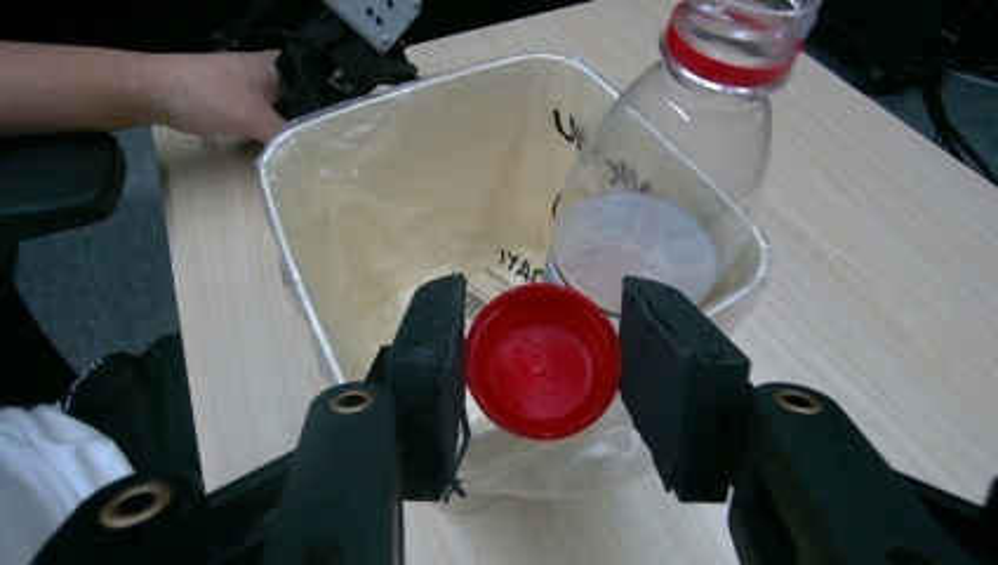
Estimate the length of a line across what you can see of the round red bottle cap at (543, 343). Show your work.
True size ≈ 2.9 cm
Opposite edges: (543, 283), (543, 439)
Apparent size = 439 − 283 = 156 px
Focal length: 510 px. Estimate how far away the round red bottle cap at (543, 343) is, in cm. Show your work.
Distance = focal length × true size / apparent size = 510 × 2.9 / 156 = 9.5 cm
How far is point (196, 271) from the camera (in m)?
0.347
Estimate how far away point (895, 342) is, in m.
0.324
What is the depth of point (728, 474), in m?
0.075
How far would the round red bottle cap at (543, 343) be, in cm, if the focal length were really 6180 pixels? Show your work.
Distance = focal length × true size / apparent size = 6180 × 2.9 / 156 = 114.9 cm
